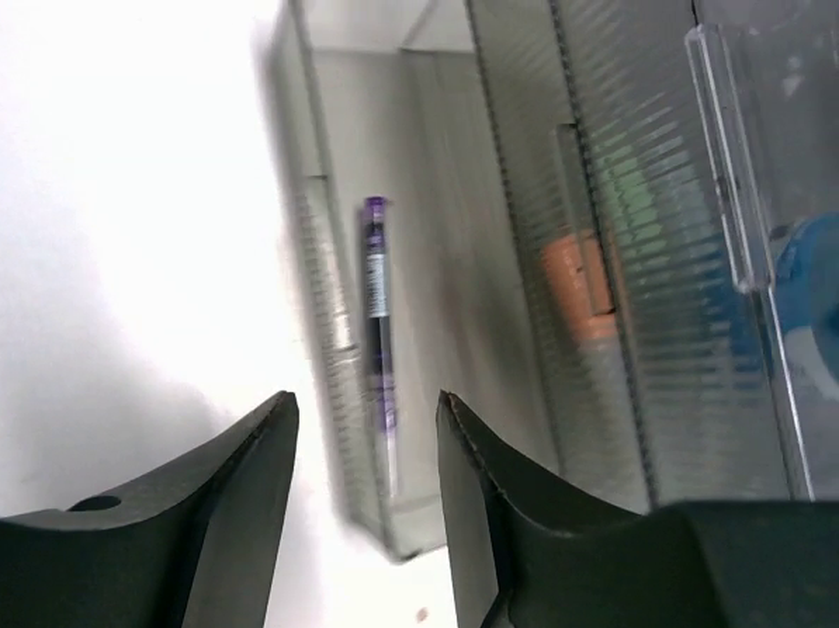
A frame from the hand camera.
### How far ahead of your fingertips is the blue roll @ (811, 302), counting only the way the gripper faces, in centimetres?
Counting only the direction the gripper points, the blue roll @ (811, 302) is ahead of the jaw tips by 3.2 cm.

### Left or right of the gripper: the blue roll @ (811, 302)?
To center on the blue roll @ (811, 302), the arm must translate right.

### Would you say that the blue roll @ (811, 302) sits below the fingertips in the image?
No.

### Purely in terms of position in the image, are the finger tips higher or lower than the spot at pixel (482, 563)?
In the image, the finger tips appear higher than the spot at pixel (482, 563).

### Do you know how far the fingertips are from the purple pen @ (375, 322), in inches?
The gap from the gripper tips to the purple pen @ (375, 322) is around 4.9 in.

